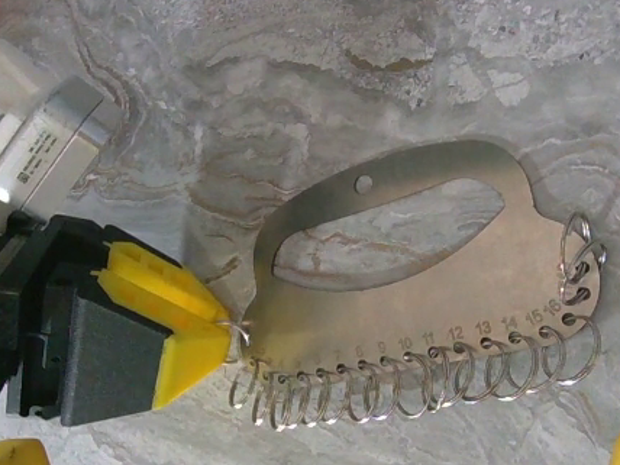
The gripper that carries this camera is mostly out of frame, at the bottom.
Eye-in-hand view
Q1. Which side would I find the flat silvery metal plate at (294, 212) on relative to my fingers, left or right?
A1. Left.

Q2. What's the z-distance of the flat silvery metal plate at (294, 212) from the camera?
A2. About 24.7 centimetres.

